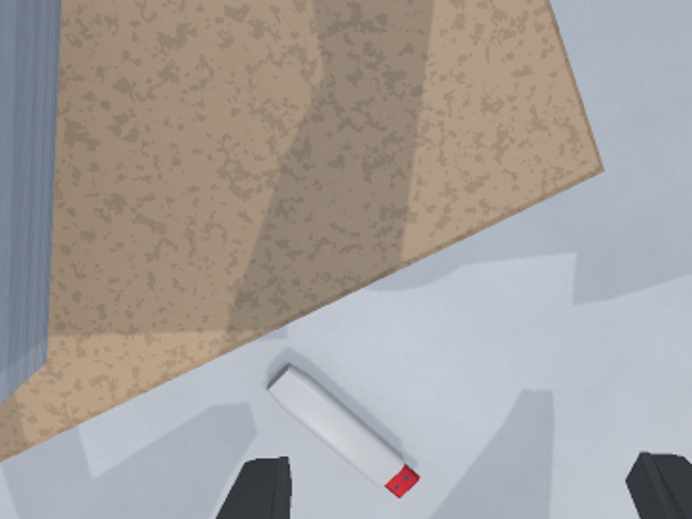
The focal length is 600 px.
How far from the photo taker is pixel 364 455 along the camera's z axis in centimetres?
14.8

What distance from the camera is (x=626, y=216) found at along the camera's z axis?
0.15 m

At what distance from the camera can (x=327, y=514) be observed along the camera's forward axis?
0.514ft

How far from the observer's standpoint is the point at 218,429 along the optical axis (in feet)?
0.49

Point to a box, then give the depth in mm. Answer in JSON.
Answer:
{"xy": [262, 97], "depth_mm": 55}

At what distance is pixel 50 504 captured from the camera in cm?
14.8

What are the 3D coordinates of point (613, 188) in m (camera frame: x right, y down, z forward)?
(0.066, -0.017, 0.148)

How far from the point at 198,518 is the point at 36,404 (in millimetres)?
109

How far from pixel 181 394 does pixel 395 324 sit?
0.06 metres

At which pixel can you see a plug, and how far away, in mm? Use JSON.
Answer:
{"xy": [342, 430], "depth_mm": 146}

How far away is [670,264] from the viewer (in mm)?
153

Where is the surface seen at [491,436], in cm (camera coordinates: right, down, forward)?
(3.9, 4.8, 15.7)

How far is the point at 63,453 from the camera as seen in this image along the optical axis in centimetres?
14.6

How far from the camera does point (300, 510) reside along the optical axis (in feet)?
0.51

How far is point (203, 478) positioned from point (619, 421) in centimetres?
11.3
